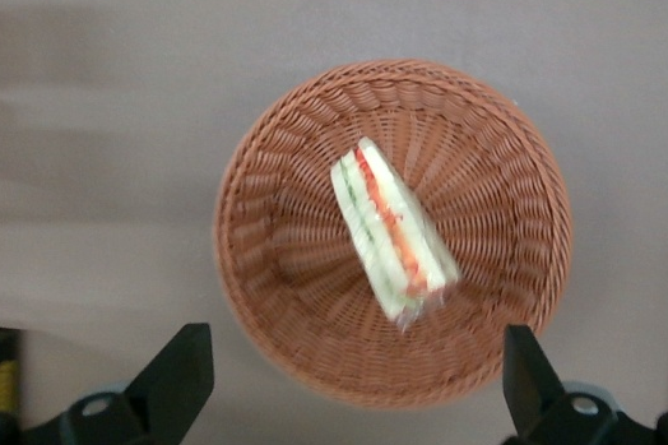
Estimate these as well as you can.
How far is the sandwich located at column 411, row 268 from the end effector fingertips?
17.9 cm
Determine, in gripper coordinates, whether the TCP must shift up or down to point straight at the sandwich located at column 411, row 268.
Down
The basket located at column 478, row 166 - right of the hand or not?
Yes
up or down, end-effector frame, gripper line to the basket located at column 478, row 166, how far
1.2 cm up
